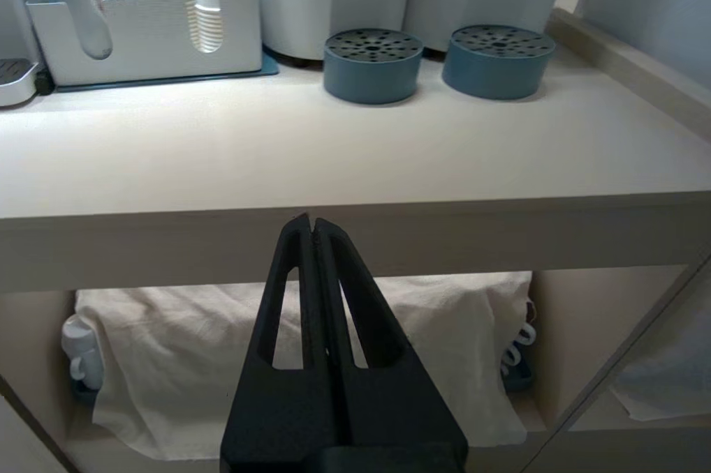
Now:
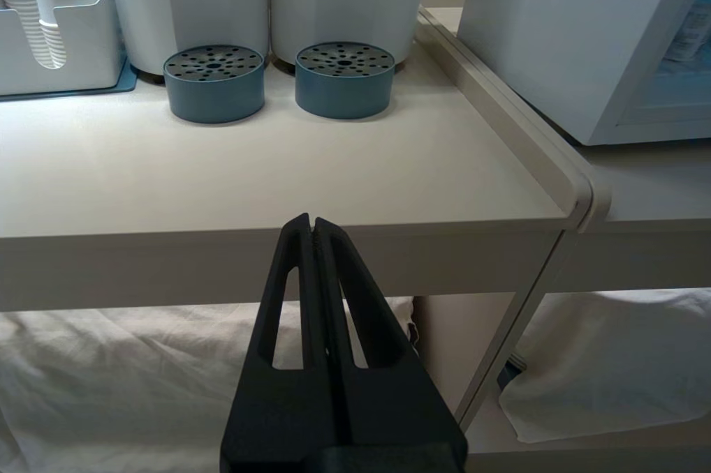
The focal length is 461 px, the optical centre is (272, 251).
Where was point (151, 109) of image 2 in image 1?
[301, 90]
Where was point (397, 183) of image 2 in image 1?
[586, 158]
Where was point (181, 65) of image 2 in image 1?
[341, 47]
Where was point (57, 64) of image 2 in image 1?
[209, 48]
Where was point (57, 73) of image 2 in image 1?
[209, 57]
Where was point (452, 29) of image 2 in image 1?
[572, 12]
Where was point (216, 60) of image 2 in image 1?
[372, 43]
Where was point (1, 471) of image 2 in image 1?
[129, 446]
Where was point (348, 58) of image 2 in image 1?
[500, 41]
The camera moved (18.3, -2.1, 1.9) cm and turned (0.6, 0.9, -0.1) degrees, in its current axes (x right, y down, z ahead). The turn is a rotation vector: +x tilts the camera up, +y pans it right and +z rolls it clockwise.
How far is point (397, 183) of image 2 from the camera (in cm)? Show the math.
Match in image 1: (586, 158)
Lens distortion: small
Corrected for the turn = (586, 158) rotated by (-0.6, -0.9, 0.1) degrees = (575, 164)
Parallax in x = 575 − 397 = 178 px
Pixels from centre = 575 − 272 = 303 px
Depth = (focal length × move right − pixels from centre × move ahead) ÷ parallax = (461 × 18.3 − 303 × 1.9) ÷ 178 = (8436.3 − 575.7) ÷ 178 = 7860.6 ÷ 178 = 44.2 cm
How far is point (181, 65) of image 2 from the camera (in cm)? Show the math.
Match in image 1: (341, 47)
Lens distortion: small
Corrected for the turn = (341, 47) rotated by (-0.6, -0.9, 0.1) degrees = (334, 53)
Parallax in x = 334 − 181 = 153 px
Pixels from centre = 334 − 272 = 62 px
Depth = (focal length × move right − pixels from centre × move ahead) ÷ parallax = (461 × 18.3 − 62 × 1.9) ÷ 153 = (8436.3 − 117.8) ÷ 153 = 8318.5 ÷ 153 = 54.4 cm
